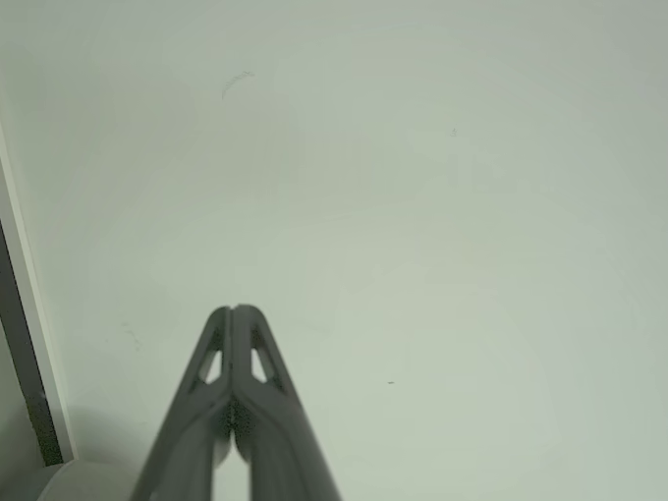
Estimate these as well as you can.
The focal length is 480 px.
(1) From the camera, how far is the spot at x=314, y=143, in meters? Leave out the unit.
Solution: 0.457
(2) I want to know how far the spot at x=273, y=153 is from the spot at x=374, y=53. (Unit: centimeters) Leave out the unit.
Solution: 12.0
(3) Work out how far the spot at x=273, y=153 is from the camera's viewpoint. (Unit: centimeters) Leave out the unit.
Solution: 46.1
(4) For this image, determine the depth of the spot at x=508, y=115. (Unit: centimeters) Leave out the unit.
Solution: 44.4
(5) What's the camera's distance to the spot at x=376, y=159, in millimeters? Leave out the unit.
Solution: 459
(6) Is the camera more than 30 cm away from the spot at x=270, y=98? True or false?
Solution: True.
